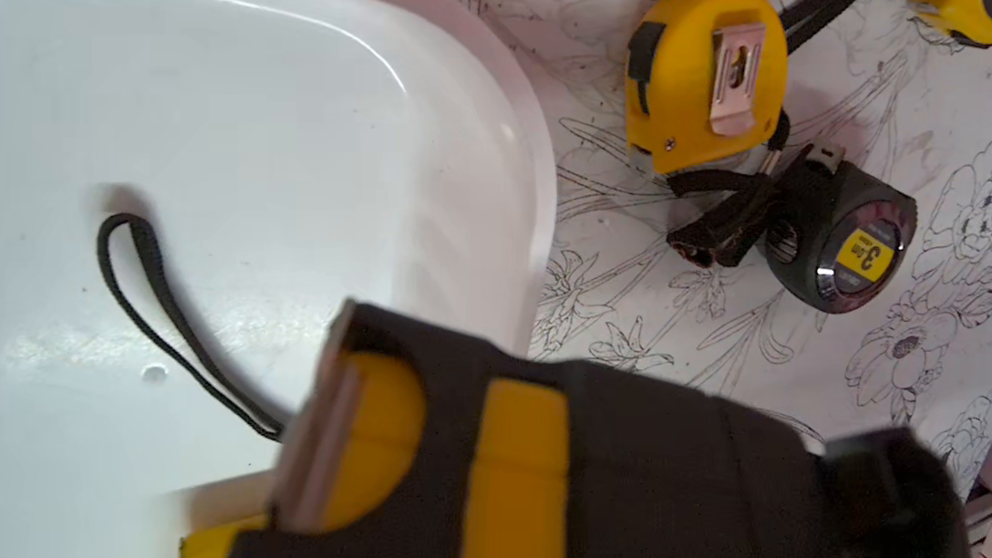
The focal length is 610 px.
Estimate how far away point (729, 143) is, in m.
0.212
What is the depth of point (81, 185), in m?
0.154
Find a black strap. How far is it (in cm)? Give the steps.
Position in the image: (226, 391)
Edges: (105, 220), (233, 412)
Apparent size = √((233 - 105)² + (412 - 220)²) = 231 px
True size ≈ 6.5 cm
Depth = focal length × true size / apparent size = 610 × 6.5 / 231 = 17.2 cm
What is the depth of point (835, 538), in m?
0.071
